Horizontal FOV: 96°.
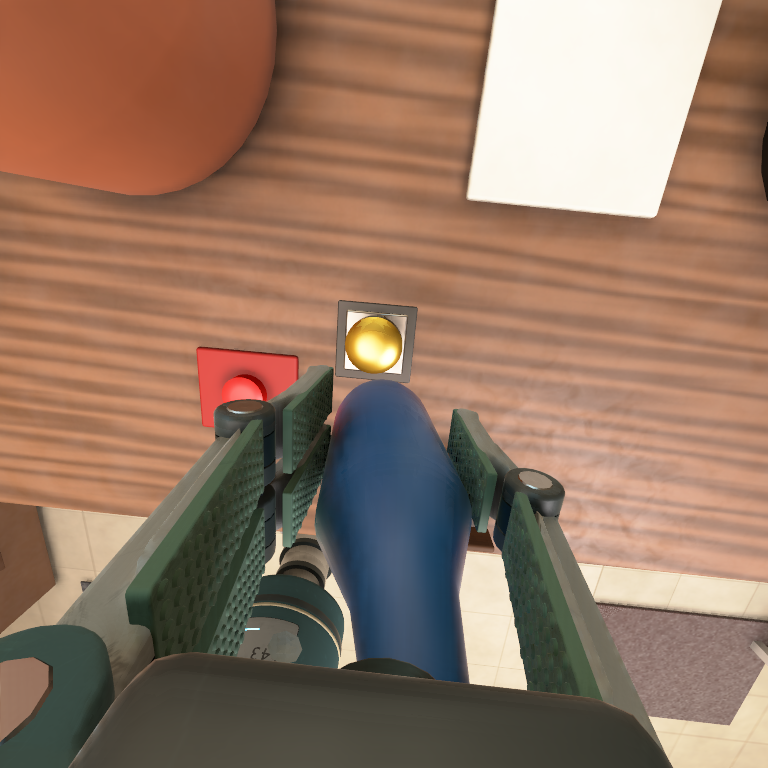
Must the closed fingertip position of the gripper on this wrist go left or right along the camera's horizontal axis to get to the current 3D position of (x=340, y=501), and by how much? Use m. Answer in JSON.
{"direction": "left", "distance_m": 0.019}

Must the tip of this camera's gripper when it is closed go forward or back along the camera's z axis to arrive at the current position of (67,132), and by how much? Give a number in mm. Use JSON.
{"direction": "forward", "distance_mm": 38}

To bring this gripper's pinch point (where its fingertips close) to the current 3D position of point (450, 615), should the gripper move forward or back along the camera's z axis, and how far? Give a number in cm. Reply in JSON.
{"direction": "back", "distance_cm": 8.3}

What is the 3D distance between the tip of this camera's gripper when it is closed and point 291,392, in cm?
5.9

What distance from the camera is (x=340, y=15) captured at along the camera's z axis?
333 millimetres

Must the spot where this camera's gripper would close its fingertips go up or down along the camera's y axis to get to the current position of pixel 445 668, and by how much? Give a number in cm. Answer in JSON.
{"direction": "down", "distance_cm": 3.4}

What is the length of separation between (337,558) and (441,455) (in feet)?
0.19

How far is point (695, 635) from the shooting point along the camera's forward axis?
150.1 cm

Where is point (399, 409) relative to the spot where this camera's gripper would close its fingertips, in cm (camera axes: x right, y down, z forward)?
(0.5, -1.6, 0.3)

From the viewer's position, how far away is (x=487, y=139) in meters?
0.35

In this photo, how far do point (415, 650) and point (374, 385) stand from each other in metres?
0.15

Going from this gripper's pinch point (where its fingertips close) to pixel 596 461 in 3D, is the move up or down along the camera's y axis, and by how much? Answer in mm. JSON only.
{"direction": "down", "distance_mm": 74}

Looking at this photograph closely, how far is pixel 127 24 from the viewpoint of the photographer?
0.18 metres

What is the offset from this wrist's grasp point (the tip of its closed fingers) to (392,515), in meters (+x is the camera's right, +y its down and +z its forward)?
(0.000, 0.013, -0.062)

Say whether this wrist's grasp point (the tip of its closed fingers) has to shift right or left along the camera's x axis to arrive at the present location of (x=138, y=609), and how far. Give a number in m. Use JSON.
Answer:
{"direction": "left", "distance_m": 0.040}

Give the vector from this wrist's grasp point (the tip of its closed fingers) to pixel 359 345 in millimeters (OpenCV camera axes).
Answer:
(-31, -74, 225)

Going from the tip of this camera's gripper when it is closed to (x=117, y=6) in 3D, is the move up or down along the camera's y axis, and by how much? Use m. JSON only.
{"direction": "up", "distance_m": 0.221}

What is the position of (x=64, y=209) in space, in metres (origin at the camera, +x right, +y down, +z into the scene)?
(-0.369, -0.202, 0.398)

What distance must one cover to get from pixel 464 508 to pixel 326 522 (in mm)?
52

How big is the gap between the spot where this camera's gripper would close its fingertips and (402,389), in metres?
0.05
